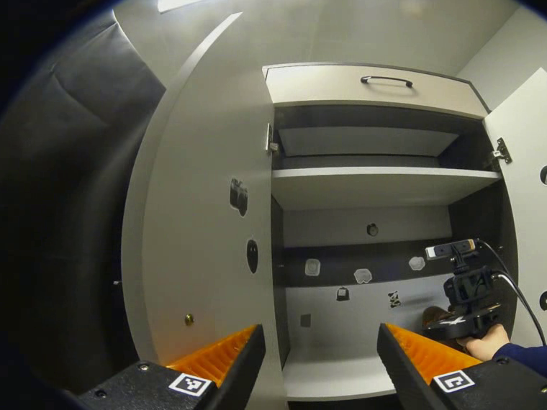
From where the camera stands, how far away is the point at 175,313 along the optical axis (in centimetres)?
10.0

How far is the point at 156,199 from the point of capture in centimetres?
10.3

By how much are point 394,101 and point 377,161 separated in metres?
0.270

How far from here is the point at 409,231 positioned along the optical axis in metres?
0.534

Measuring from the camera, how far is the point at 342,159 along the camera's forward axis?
619 millimetres

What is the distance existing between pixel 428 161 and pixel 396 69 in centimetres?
34.7

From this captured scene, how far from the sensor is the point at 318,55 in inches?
47.56

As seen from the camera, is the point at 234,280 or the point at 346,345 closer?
the point at 234,280

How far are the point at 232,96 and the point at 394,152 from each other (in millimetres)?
544

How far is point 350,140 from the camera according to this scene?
1.743 ft

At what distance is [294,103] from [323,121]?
8.5 cm

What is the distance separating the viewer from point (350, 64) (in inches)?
15.98

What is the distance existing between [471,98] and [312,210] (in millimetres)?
544

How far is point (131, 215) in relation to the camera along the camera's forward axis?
9.3cm

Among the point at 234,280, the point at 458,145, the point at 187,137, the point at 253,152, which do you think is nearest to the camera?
the point at 187,137

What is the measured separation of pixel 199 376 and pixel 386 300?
56.4 centimetres

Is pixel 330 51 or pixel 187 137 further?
pixel 330 51

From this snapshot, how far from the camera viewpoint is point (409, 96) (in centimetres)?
35.6

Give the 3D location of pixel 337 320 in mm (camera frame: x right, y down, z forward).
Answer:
(152, 334, 500)

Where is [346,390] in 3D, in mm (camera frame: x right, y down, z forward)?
(106, 364, 259)

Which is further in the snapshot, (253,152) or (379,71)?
(379,71)

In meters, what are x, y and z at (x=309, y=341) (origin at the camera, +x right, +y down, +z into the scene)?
(0.076, 0.400, 0.495)

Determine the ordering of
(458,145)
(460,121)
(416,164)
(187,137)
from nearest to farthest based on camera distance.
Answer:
1. (187,137)
2. (460,121)
3. (458,145)
4. (416,164)
